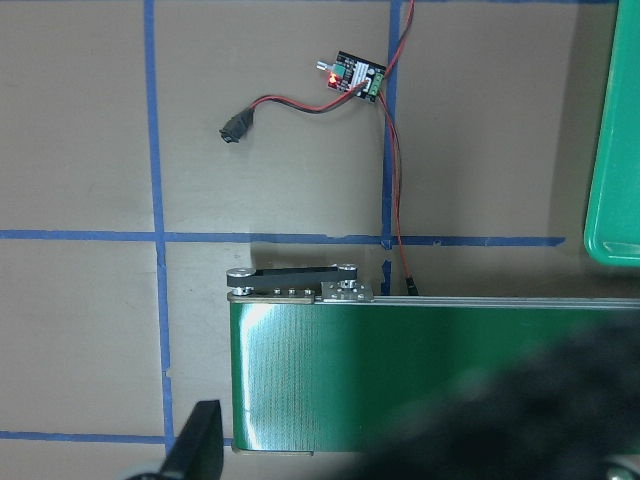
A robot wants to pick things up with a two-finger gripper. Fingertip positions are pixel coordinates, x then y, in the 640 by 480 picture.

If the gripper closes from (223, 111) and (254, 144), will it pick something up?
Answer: Yes

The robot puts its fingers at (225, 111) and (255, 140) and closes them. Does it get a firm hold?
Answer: Yes

